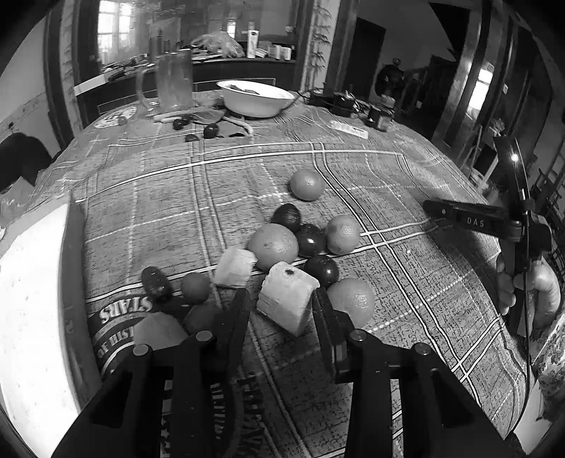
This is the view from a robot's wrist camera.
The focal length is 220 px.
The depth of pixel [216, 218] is 191 mm.
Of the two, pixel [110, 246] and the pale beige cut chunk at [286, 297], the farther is pixel [110, 246].
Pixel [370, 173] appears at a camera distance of 284 mm.
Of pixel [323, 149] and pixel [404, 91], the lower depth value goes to pixel [323, 149].
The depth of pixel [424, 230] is 219 mm.
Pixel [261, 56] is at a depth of 815 mm.
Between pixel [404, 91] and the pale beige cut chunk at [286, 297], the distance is 3667 mm.
